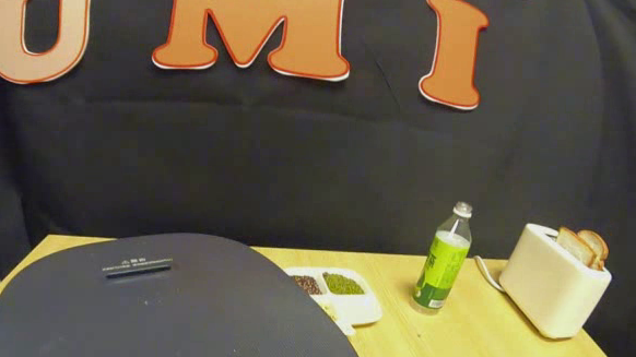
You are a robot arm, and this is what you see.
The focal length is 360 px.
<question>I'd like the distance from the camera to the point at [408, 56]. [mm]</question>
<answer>Approx. 647 mm.</answer>
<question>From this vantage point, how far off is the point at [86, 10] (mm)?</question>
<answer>Approx. 483 mm.</answer>
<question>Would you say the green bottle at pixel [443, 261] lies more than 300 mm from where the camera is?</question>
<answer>Yes.</answer>
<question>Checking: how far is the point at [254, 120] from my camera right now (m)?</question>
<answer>Approx. 0.626 m.</answer>
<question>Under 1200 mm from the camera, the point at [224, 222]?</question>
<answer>Yes.</answer>
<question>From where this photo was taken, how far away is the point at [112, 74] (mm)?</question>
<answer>Approx. 544 mm.</answer>
